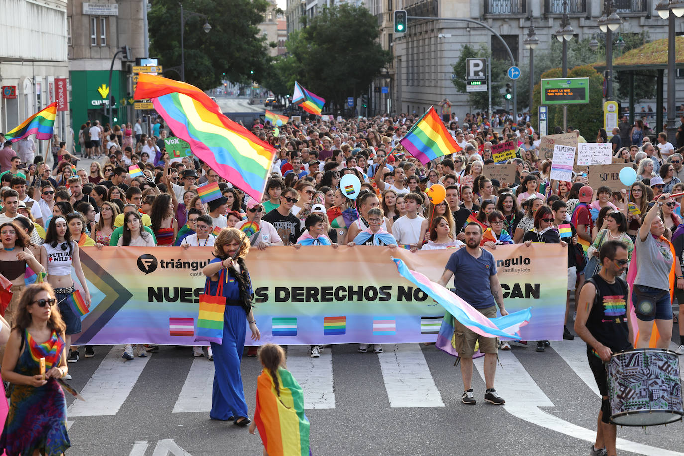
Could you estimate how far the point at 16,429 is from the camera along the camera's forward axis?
632cm

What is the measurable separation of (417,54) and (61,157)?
55.5 metres

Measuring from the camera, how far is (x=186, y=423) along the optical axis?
816 cm

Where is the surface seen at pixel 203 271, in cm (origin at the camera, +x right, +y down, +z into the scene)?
(-121, 38, 819)

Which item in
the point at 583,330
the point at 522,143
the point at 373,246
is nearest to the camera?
the point at 583,330

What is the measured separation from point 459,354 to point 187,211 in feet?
16.8

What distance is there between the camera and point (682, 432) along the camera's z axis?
7742mm

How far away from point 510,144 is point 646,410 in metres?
13.2

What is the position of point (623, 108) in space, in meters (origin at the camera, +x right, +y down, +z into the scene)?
(13.74, -5.82, 45.94)

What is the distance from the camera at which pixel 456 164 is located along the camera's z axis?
18234 millimetres

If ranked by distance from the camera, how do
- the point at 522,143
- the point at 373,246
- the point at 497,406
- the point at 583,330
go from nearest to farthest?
the point at 583,330 < the point at 497,406 < the point at 373,246 < the point at 522,143

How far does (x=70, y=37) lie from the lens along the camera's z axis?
55.2 m

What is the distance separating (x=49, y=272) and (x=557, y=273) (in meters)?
5.62

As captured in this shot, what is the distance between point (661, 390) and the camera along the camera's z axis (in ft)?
21.5

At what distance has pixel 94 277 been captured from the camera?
10773mm

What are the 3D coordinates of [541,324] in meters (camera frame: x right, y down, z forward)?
(2.31, 1.12, 10.86)

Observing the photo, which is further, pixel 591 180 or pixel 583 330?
pixel 591 180

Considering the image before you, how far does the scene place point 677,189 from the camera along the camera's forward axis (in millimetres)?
13250

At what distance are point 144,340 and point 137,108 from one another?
32207 mm

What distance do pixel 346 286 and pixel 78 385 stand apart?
10.2ft

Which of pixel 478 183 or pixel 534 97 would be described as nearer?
pixel 478 183

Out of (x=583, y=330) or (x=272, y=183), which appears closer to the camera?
(x=583, y=330)

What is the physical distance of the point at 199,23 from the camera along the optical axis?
67.9m
